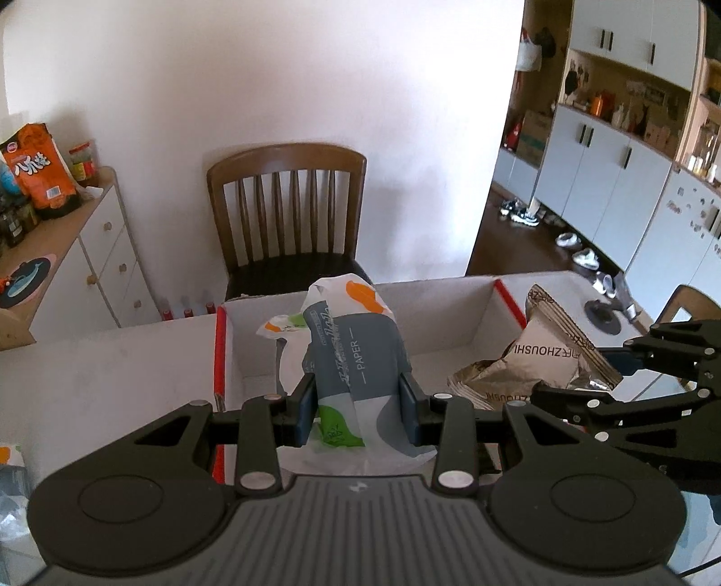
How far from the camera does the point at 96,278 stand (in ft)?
1.992

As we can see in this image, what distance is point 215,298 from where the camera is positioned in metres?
1.147

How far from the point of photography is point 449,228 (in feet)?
4.200

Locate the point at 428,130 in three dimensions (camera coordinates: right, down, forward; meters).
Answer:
(0.229, -0.545, 0.972)

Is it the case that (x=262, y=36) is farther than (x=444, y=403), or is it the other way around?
(x=262, y=36)

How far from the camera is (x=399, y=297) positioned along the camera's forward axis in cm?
31.9

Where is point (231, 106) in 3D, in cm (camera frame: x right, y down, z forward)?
(-33.5, -51.7, 74.8)

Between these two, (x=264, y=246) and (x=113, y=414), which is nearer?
(x=113, y=414)

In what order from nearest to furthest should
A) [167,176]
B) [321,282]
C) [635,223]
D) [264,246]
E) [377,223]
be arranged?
[321,282] → [167,176] → [264,246] → [377,223] → [635,223]

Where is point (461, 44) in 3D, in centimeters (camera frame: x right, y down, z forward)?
(32.1, -78.5, 78.2)

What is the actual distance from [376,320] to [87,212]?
80.7 cm

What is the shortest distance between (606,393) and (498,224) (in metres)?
2.439

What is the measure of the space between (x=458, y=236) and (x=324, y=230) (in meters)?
0.592

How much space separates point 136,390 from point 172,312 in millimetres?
920

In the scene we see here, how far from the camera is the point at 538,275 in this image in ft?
1.737

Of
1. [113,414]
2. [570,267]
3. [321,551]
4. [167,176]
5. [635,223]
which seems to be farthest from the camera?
[570,267]

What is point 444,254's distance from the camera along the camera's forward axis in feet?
4.499

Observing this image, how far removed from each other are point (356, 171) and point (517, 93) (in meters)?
2.347

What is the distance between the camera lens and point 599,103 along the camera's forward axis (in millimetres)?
1588

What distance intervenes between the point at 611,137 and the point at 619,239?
25.85 inches

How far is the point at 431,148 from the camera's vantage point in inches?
40.16

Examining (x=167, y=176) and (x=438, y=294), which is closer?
(x=438, y=294)

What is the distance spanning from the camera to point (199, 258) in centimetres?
102.6
